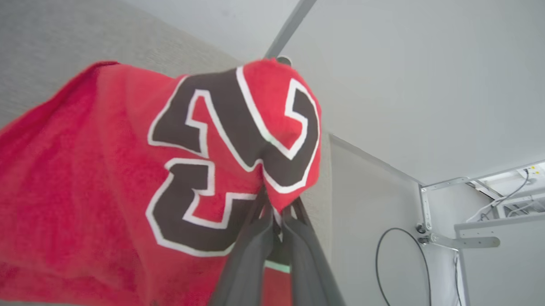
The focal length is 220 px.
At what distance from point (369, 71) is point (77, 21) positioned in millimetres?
544

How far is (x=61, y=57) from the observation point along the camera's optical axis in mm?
201

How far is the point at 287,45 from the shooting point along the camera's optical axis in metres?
0.49

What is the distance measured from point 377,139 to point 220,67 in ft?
2.10

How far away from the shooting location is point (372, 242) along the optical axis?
2.477 ft

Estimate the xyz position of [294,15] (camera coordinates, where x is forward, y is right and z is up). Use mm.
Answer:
(422, 43, 265)

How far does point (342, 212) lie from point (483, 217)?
103.6 centimetres

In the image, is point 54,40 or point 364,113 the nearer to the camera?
point 54,40

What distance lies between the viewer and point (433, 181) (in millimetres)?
990

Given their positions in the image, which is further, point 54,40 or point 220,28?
point 220,28

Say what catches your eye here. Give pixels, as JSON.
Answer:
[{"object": "red garment", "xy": [78, 192]}]

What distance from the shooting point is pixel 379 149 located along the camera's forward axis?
823 mm

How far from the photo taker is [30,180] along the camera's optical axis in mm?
142

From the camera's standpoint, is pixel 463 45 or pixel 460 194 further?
pixel 460 194

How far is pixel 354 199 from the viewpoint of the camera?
790 mm

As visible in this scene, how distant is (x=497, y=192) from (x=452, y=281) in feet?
2.39

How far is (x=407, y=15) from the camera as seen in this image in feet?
1.35

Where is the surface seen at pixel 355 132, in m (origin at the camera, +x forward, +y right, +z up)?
(0.747, 0.282, 0.070)
